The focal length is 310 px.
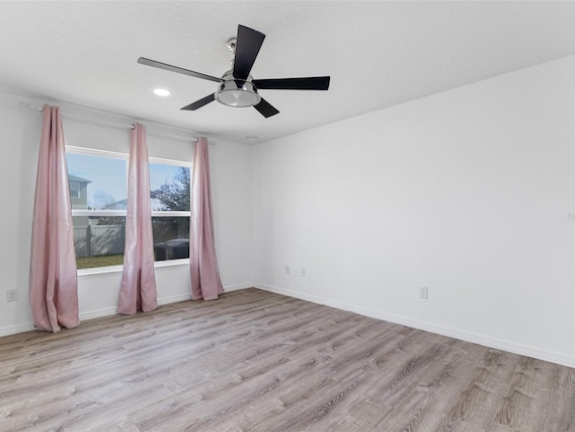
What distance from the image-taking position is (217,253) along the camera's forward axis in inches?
200

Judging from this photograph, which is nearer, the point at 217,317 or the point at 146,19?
the point at 146,19

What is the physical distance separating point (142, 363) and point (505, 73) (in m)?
4.19

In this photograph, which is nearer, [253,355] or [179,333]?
[253,355]

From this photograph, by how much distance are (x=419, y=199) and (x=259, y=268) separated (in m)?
3.03

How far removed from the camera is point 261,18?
81.6 inches

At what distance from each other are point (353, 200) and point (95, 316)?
142 inches

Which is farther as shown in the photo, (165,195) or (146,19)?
(165,195)

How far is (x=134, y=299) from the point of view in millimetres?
3929

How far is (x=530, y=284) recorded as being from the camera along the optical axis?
2.77 metres

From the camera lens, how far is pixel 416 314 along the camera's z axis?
3472 millimetres

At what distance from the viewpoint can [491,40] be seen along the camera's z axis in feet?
7.78

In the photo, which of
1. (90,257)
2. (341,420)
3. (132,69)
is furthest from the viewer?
(90,257)

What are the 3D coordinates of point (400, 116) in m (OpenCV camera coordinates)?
(1.33, -1.18, 3.65)

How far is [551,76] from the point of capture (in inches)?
106

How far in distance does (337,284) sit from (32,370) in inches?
131

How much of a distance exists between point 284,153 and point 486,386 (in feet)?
12.7

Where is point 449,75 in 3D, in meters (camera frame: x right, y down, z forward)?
(1.54, -1.33, 2.94)

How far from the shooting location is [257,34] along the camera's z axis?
172 centimetres

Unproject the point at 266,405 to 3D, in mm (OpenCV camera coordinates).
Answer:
(-139, 1251, 2020)

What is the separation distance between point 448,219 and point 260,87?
93.0 inches

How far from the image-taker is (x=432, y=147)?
3.40 m

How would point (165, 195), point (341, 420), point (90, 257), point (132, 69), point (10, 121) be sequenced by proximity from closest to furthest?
point (341, 420)
point (132, 69)
point (10, 121)
point (90, 257)
point (165, 195)
